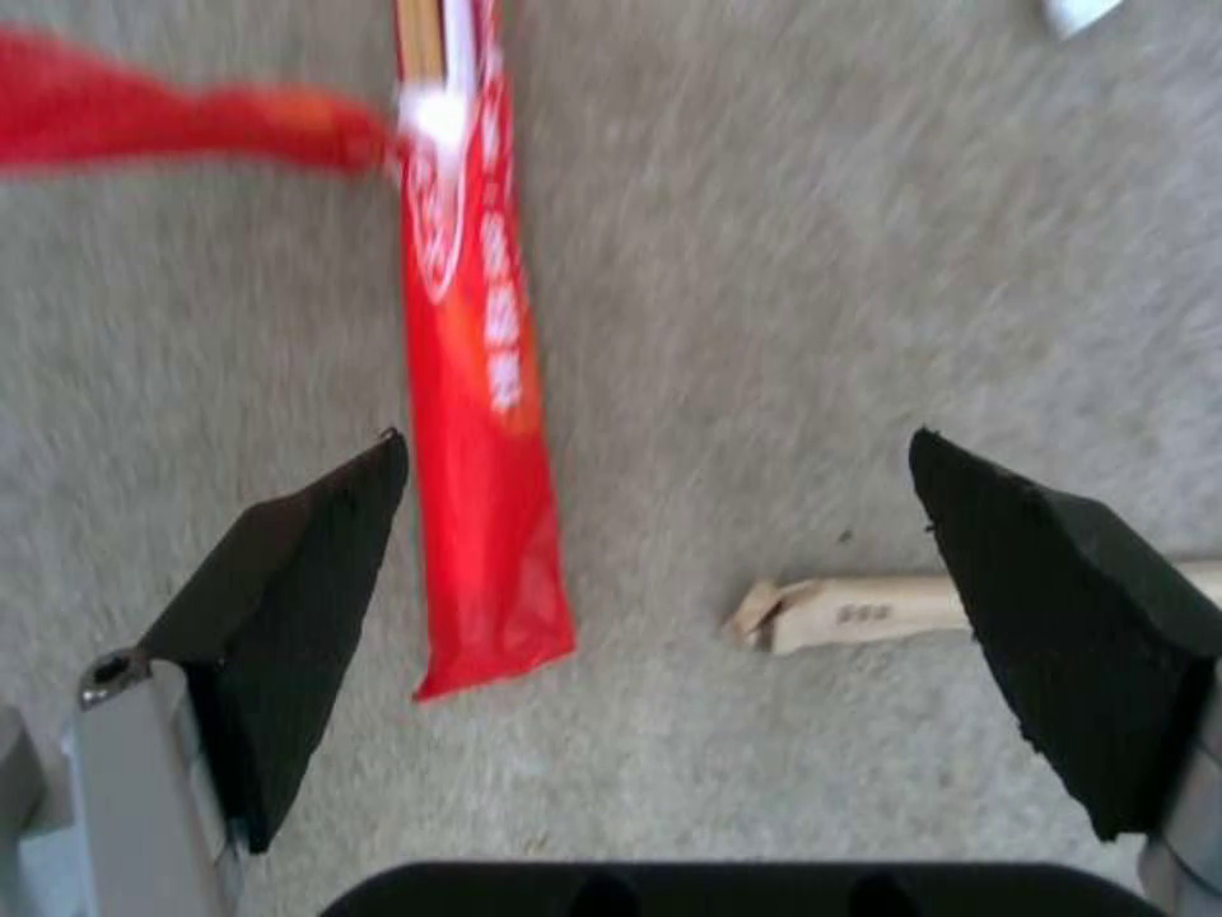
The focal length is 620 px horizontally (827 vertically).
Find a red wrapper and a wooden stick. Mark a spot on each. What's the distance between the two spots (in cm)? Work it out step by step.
Red wrapper: pixel (498, 606), depth ≈ 18.8 cm
Wooden stick: pixel (854, 609), depth ≈ 20.7 cm
Gap across the image ≈ 11.6 cm
Depth gap = 20.7 - 18.8 = 1.9 cm
Straight-line distance = sqrt(gap across the image^2 + depth gap^2) = sqrt(11.6^2 + 1.9^2) = 11.8 cm
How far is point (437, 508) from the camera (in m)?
0.18
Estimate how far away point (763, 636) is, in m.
0.21
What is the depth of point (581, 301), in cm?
20.5
